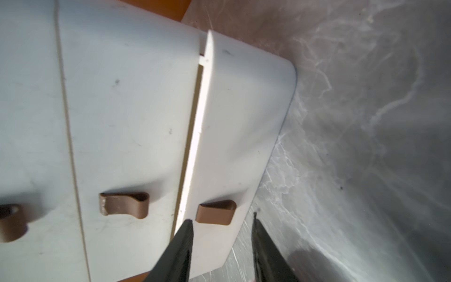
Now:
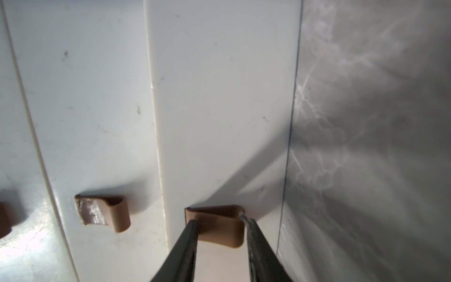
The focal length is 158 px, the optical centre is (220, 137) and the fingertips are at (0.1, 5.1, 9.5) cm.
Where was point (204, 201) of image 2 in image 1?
[212, 199]
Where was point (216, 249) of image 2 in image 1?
[214, 227]
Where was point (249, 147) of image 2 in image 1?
[245, 165]
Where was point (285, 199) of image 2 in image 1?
[256, 193]
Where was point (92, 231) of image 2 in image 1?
[108, 219]
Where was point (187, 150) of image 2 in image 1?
[210, 167]
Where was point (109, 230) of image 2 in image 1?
[125, 216]
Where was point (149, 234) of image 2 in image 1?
[156, 216]
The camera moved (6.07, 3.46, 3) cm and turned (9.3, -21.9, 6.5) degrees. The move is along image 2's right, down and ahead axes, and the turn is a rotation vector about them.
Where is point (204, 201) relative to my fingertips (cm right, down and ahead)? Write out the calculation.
In image 1: (212, 199)
Lens distortion: small
Without the rotation = (212, 199) rotated by (-9.3, 21.9, -6.5) degrees = (287, 234)
Parallax in x = 287 - 204 = 83 px
Pixels from centre = 287 - 220 = 67 px
Depth = (focal length × move right - pixels from centre × move ahead) / parallax = (158 × 6.07 - 67 × 3) / 83 = (959.06 - 201) / 83 = 758.06 / 83 = 9.1 cm
Right of the camera ≈ -0.9 cm
Down from the camera ≈ 3.4 cm
From the fingertips = (right, down, depth) - fingertips = (-0.9, 3.4, 9.1) - (0.1, 5.1, 9.5) = (-1.0, -1.7, -0.4) cm
Between the fingers? maybe
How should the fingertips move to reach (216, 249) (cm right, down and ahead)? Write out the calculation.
In image 1: (214, 227)
Lens distortion: small
Without the rotation = (214, 227) rotated by (-9.3, 21.9, -6.5) degrees = (294, 271)
Parallax in x = 294 - 216 = 78 px
Pixels from centre = 294 - 220 = 74 px
Depth = (focal length × move right - pixels from centre × move ahead) / parallax = (158 × 6.07 - 74 × 3) / 78 = (959.06 - 222) / 78 = 737.06 / 78 = 9.4 cm
Right of the camera ≈ -0.3 cm
Down from the camera ≈ 6.2 cm
From the fingertips = (right, down, depth) - fingertips = (-0.3, 6.2, 9.4) - (0.1, 5.1, 9.5) = (-0.4, 1.1, -0.1) cm
Between the fingers? maybe
